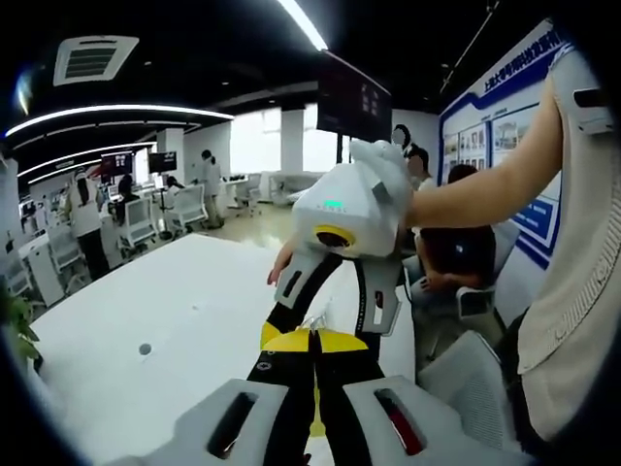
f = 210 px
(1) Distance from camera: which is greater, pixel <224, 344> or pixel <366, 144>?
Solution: pixel <224, 344>
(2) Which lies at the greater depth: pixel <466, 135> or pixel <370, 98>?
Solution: pixel <466, 135>
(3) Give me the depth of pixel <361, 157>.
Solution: roughly 13.3 cm
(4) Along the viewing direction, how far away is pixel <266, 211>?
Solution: roughly 480.1 cm
